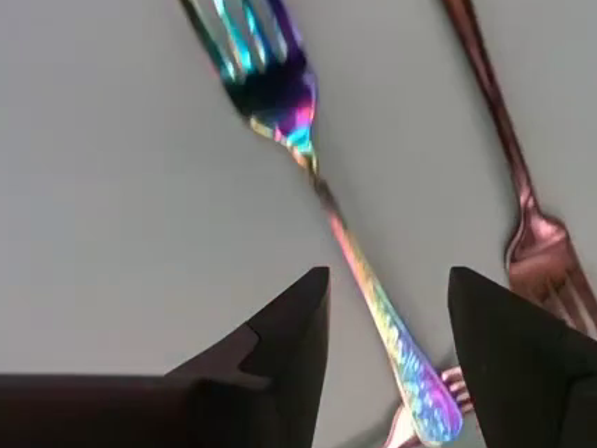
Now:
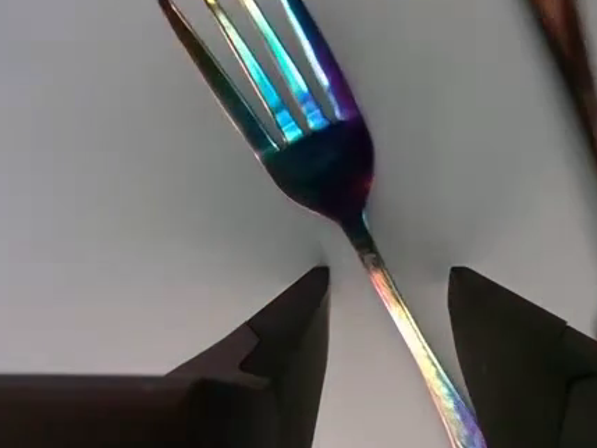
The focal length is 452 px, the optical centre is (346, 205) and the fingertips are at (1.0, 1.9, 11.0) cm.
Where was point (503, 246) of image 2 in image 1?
[422, 174]
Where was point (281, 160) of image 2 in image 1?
[242, 92]
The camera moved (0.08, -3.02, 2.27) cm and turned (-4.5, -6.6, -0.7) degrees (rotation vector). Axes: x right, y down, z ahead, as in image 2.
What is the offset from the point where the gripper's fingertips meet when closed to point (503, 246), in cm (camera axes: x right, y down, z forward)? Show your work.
Match in image 1: (422, 174)
Lens distortion: small
Without the rotation = (422, 174) rotated by (4.5, 6.6, 0.7) degrees = (478, 138)
Shift in y = 138 - 246 = -108 px
Pixels from centre = 138 - 205 = -67 px
Depth = (focal length · move down - pixels from centre · move ahead) / shift = (452 · (-3.02) - (-67) · 2.27) / (-108) = (-1365.04 - (-152.09)) / (-108) = -1212.95 / (-108) = 11.2 cm
Right of the camera = (x - centre x) · depth / focal length = (503 - 346) · 11.2 / 452 = 3.9 cm
Down from the camera = (y - centre y) · depth / focal length = (246 - 205) · 11.2 / 452 = 1.0 cm
From the fingertips = (right, down, depth) - fingertips = (3.9, 1.0, 11.2) - (1.0, 1.9, 11.0) = (2.9, -0.9, 0.2) cm
Would the fingertips close on that exact spot? maybe
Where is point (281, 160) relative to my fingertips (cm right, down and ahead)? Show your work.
Match in image 1: (242, 92)
Lens distortion: small
Without the rotation = (242, 92) rotated by (4.5, 6.6, 0.7) degrees = (296, 55)
Shift in y = 55 - 160 = -105 px
Pixels from centre = 55 - 205 = -150 px
Depth = (focal length · move down - pixels from centre · move ahead) / shift = (452 · (-3.02) - (-150) · 2.27) / (-105) = (-1365.04 - (-340.5)) / (-105) = -1024.54 / (-105) = 9.8 cm
Right of the camera = (x - centre x) · depth / focal length = (281 - 346) · 9.8 / 452 = -1.4 cm
Down from the camera = (y - centre y) · depth / focal length = (160 - 205) · 9.8 / 452 = -1.0 cm
From the fingertips = (right, down, depth) - fingertips = (-1.4, -1.0, 9.8) - (1.0, 1.9, 11.0) = (-2.4, -2.9, -1.2) cm
Would the fingertips close on that exact spot? no
